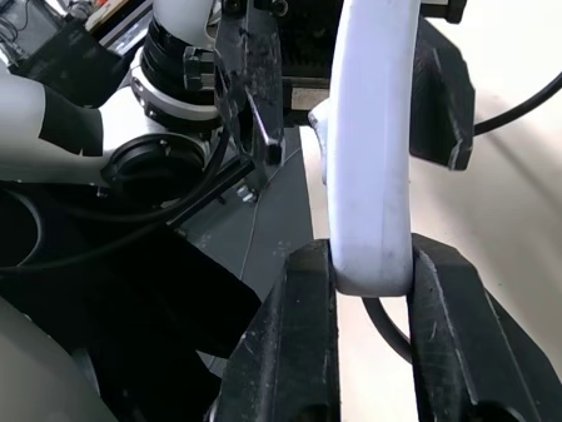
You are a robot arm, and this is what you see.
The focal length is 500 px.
Relative to the camera, the switch at (373, 133) sits at a depth of 84 millimetres.
The distance from the camera to point (516, 347) is 63 millimetres.
For point (184, 41) versus point (496, 331), the deeper object is point (184, 41).
